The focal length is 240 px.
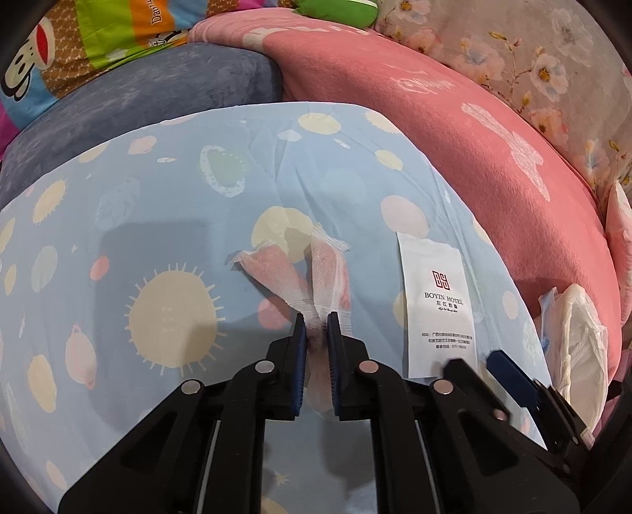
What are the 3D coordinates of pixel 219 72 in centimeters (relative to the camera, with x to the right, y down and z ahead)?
(-19.5, -36.6, 35.2)

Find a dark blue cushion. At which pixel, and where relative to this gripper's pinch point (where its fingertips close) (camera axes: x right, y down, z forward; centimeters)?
(157, 91), offset (-28.5, -33.1, 15.9)

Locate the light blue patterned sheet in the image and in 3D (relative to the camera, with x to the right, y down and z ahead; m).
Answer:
[157,237], at (-0.112, -0.014, 0.145)

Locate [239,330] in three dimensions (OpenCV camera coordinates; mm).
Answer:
(-44, 42, 130)

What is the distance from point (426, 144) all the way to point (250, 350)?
13.80 inches

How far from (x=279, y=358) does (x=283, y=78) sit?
0.574 meters

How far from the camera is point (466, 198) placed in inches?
12.42

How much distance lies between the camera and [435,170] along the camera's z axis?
25.6 cm

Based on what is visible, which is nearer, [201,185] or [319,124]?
[201,185]

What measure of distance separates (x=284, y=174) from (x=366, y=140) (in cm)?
12.0

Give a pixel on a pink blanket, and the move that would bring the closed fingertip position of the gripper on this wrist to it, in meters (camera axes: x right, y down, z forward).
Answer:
(434, 138), offset (0.172, -0.207, 0.165)

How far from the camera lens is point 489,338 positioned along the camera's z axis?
15.8 cm

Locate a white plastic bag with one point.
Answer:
(581, 339)

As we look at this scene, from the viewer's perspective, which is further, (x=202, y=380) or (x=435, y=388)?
(x=202, y=380)

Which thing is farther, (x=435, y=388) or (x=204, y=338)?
(x=204, y=338)

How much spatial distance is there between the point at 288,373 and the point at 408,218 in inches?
6.63

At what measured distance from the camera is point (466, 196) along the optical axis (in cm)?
31.3

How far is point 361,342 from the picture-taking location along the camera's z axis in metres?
0.095

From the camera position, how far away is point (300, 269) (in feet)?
0.508

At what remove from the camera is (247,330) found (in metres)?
0.131

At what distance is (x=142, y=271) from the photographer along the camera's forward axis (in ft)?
0.431
